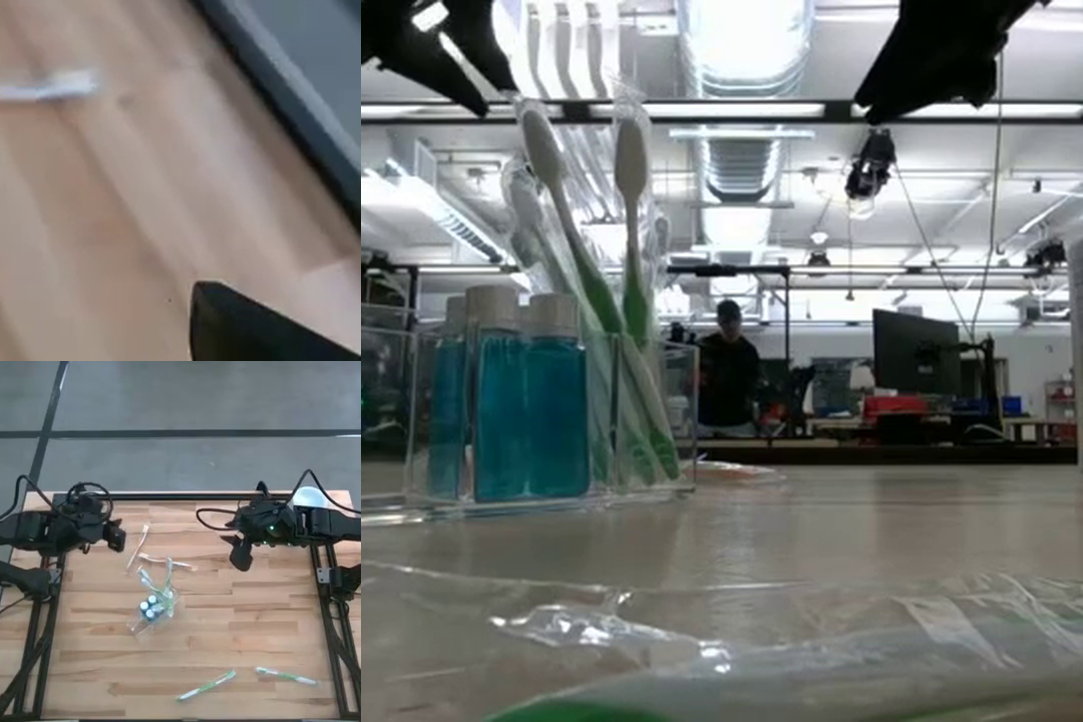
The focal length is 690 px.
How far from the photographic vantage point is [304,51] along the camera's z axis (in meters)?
1.826

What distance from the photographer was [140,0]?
546mm

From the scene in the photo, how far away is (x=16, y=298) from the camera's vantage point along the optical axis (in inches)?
15.15

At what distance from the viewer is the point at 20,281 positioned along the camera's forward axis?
0.391 m

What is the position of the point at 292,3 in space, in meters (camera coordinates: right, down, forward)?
(0.277, -0.462, 1.920)

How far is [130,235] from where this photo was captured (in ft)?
1.405

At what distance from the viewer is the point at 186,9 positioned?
553 mm

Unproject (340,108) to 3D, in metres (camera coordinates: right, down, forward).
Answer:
(0.361, -0.167, 1.741)

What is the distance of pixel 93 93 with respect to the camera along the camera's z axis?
483mm

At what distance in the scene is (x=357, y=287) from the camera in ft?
1.469

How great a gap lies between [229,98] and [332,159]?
0.083 meters

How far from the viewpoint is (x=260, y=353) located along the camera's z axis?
0.298ft

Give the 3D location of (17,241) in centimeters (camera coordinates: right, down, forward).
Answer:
(-9.8, 3.7, 40.5)
